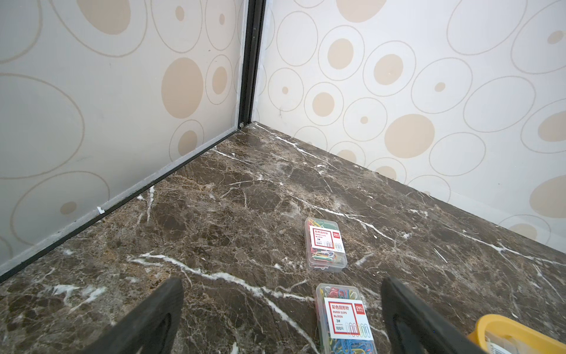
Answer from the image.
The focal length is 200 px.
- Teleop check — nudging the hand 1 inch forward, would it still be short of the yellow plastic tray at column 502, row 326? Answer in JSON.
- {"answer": true}
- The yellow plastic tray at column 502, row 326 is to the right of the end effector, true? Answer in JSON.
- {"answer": true}
